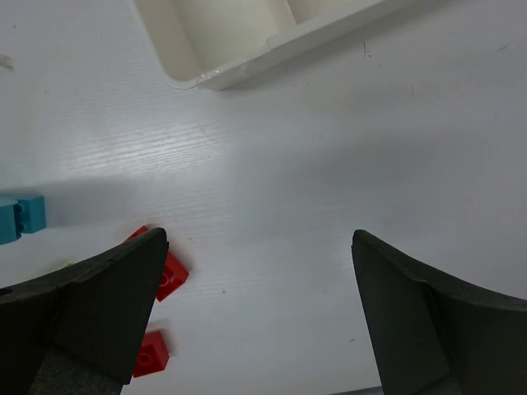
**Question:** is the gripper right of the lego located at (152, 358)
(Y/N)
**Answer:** Y

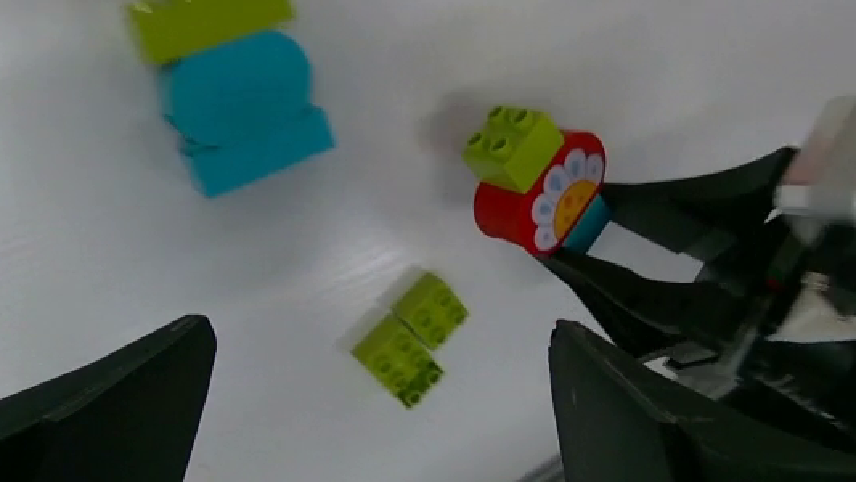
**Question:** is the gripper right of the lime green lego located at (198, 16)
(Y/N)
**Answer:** Y

